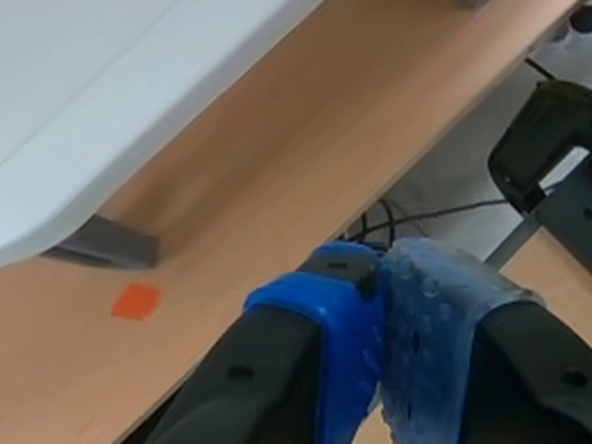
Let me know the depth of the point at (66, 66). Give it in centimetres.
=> Estimated at 28.1 cm.
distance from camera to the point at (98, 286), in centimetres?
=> Looks like 50.0 cm.
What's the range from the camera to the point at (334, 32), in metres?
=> The point at (334, 32) sits about 0.502 m away.
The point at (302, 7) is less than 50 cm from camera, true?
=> Yes
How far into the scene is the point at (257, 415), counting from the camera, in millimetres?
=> About 87 mm from the camera.
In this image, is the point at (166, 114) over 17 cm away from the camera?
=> Yes
